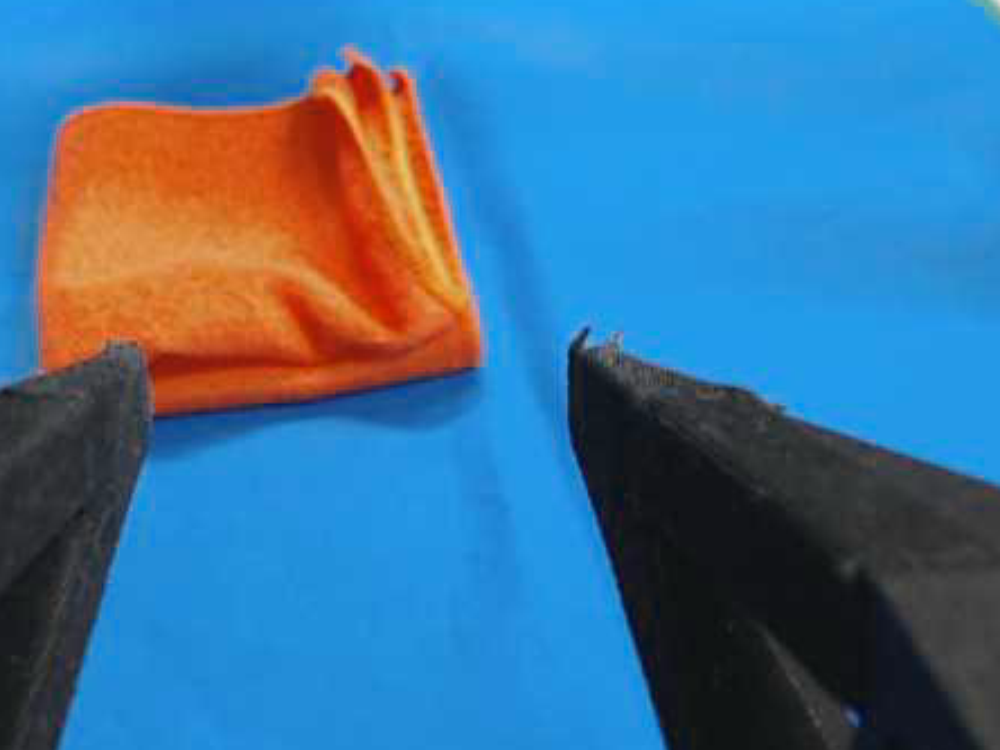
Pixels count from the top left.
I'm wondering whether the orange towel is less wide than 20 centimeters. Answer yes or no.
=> Yes.
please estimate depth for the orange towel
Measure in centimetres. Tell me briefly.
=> Looks like 48.6 centimeters.
